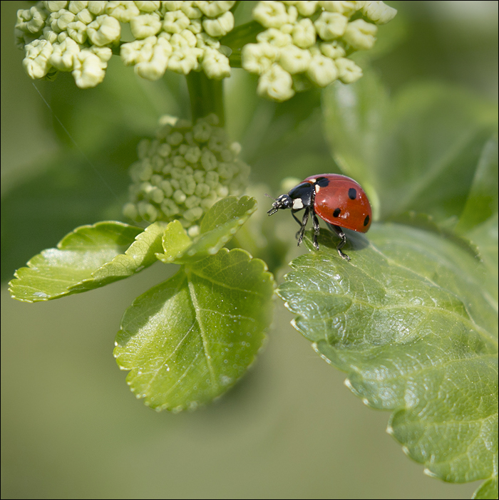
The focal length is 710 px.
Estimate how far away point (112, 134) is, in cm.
7.0
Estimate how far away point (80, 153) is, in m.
0.07
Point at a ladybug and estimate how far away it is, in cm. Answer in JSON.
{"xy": [328, 206], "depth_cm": 5.3}
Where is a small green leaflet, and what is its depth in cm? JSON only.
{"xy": [197, 331], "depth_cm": 5.0}
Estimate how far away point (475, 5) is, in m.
0.08
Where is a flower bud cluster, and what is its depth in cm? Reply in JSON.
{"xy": [184, 173], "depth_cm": 5.5}
